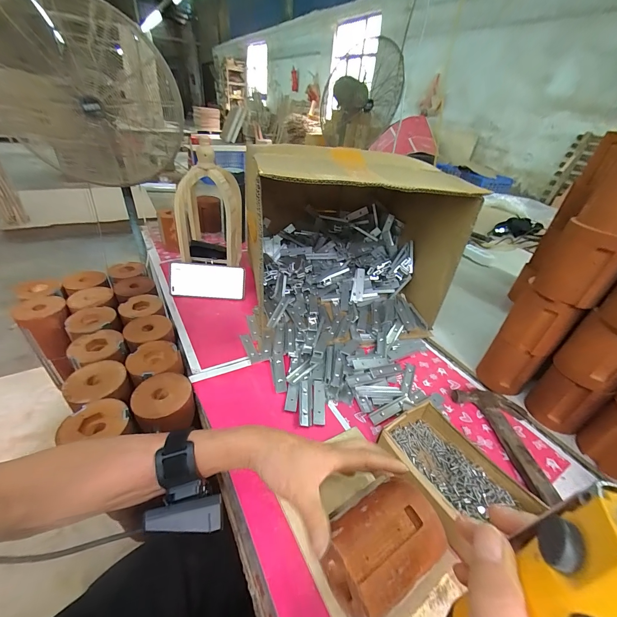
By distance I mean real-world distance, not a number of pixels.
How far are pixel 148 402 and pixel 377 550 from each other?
1.088 ft

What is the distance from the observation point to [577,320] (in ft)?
1.36

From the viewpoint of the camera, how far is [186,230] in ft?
2.15

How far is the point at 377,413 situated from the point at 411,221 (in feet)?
1.59

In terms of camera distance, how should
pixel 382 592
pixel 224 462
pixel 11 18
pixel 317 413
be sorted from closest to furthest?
pixel 382 592 → pixel 224 462 → pixel 317 413 → pixel 11 18

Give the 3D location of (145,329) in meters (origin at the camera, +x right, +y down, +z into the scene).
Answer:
(-0.294, 0.037, 0.528)

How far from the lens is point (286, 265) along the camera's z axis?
0.68 m

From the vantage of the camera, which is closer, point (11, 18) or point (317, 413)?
point (317, 413)

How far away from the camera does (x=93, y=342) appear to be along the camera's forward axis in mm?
493

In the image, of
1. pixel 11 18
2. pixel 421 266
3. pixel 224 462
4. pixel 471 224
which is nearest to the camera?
pixel 224 462

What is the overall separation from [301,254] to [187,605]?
634mm

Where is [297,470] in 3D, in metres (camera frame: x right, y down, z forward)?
(-0.011, 0.154, 0.279)

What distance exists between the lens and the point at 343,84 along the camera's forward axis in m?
1.73

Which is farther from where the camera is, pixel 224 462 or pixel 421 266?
pixel 421 266

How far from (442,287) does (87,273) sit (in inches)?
30.19

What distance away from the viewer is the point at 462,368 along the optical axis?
571 mm

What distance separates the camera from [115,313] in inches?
21.85

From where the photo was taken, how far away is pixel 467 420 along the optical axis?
0.47 meters

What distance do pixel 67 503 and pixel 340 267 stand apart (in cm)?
62.1

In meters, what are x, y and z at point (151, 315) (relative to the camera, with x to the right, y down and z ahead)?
(-0.298, 0.013, 0.559)

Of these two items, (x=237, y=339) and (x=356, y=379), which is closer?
(x=356, y=379)

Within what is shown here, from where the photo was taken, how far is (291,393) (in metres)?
0.47

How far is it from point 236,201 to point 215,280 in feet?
0.59
